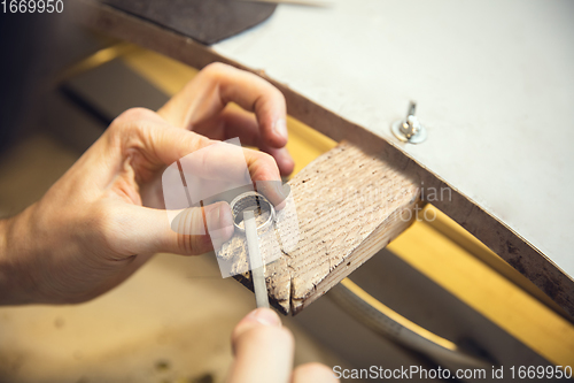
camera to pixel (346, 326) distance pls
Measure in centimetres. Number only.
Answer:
30.0
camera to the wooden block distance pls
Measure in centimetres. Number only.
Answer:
20.4
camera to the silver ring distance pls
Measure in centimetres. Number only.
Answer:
20.7
